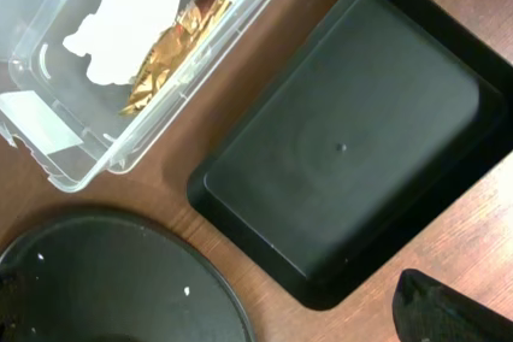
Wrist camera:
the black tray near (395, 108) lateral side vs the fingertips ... right
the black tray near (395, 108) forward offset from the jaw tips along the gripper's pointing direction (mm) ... 274
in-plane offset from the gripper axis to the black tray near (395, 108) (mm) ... 175 to the right and 49 down
